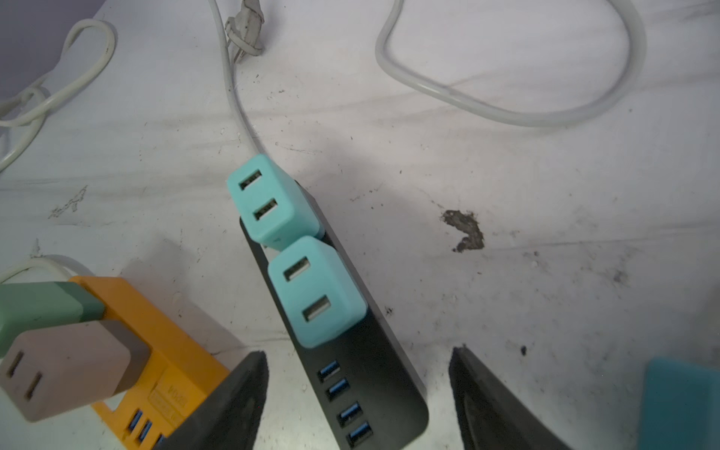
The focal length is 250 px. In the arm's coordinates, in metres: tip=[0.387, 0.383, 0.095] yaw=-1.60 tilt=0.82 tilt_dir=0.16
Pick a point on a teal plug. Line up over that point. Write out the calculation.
Teal plug: pixel (323, 302)
Going straight down, the gripper lands at: (369, 345)
Gap right in the image: about -0.013 m
Gap up in the image: about 0.020 m
Image right, in the arm's axes = (cos(yaw), sin(yaw)) = (cos(-1.60), sin(-1.60)) = (-0.029, -1.000)
Image up, in the arm's axes = (-sin(yaw), cos(yaw)) = (1.000, -0.029)
Move = gap right * image right + gap up * image up = -0.013 * (-0.029, -1.000) + 0.020 * (1.000, -0.029) = (0.020, 0.012) m
Goal = tip + move = (0.387, 0.383) + (0.020, 0.012) = (0.407, 0.395) m
Distance to move = sqrt(0.020^2 + 0.012^2) = 0.023 m
Lined up before the move (within 0.02 m)? 0.023 >= 0.02, so no
